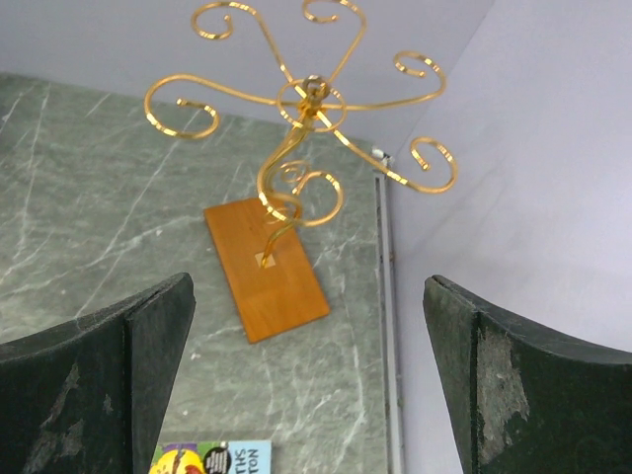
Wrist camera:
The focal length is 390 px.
[INFO] distance between the surface at column 534, row 131 and the surface at column 28, row 272: 62.6 centimetres
[INFO] distance between the surface at column 216, row 215 and the surface at column 55, row 394: 53.0 centimetres
[INFO] distance between the surface at column 122, row 32 and the surface at column 575, row 93: 58.8 centimetres
[INFO] distance camera to the surface at column 534, row 131: 38.5 centimetres
[INFO] camera-to-surface at column 216, row 215 distance: 58.1 centimetres
[INFO] camera-to-surface at column 28, row 272 distance: 50.1 centimetres
[INFO] depth of the surface at column 550, row 117: 36.7 centimetres
